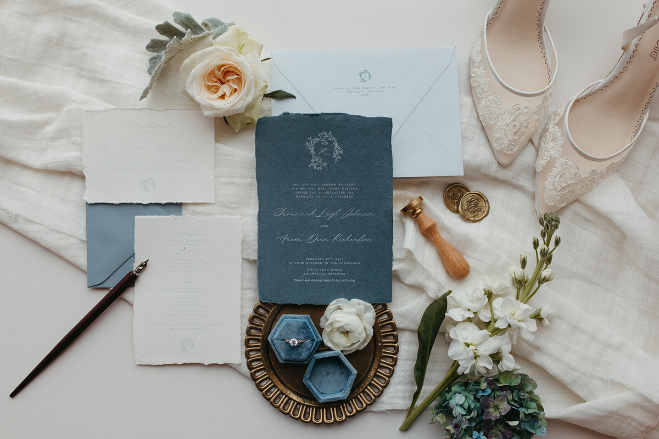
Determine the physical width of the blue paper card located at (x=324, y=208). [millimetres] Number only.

125

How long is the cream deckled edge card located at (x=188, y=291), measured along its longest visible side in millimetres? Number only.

138

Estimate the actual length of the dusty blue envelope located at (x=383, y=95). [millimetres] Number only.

193

